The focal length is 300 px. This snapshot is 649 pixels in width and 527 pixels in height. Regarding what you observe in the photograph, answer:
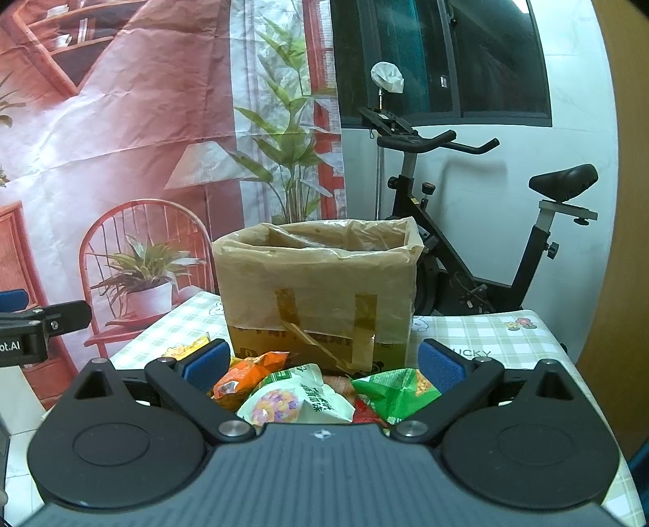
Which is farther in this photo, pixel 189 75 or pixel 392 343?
pixel 189 75

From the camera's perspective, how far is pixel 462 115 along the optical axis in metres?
1.22

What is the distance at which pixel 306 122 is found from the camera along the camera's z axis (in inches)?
35.97

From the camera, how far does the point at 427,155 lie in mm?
1323

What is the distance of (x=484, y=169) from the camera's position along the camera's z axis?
43.60 inches

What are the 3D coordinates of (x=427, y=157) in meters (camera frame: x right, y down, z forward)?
(0.504, -0.520, 1.332)

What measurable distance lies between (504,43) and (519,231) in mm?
870

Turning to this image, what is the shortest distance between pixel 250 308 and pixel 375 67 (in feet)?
4.95

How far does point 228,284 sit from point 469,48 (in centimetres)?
149.6

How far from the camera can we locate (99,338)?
0.68 metres

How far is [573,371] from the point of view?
0.38m

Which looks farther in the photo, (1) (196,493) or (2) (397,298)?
(2) (397,298)

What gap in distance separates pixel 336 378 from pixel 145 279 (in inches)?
24.61

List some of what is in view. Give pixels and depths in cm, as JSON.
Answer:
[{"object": "plastic-lined cardboard box", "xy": [316, 280], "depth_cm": 39.1}, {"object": "white snack bag", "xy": [294, 401], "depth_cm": 28.1}, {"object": "checkered tablecloth", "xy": [487, 337], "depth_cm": 52.9}]

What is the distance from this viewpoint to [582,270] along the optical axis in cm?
84.0

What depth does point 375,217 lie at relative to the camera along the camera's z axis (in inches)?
61.76

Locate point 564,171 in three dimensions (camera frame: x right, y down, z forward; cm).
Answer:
(66.6, -26.1, 60.9)

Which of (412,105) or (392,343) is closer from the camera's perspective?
(392,343)
